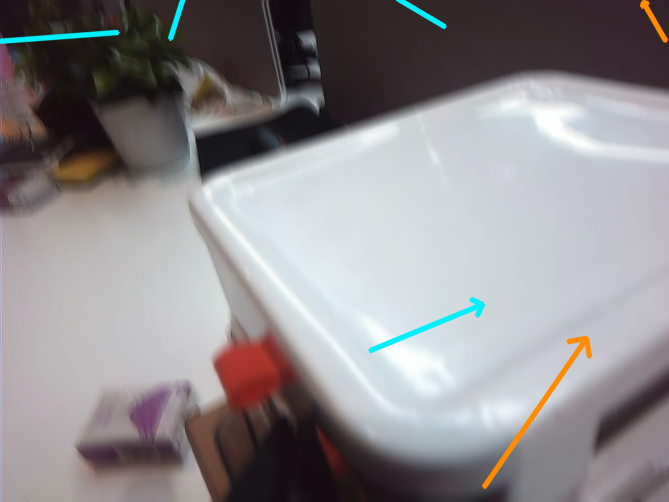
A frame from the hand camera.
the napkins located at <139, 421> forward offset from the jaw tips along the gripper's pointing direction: 0.168 m
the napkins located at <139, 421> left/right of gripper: left
